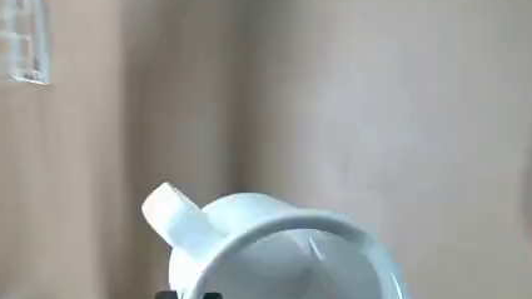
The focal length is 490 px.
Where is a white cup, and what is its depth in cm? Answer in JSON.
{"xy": [307, 283], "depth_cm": 19.1}
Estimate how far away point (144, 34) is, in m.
0.690
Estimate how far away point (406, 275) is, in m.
0.475
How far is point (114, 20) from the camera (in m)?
0.735
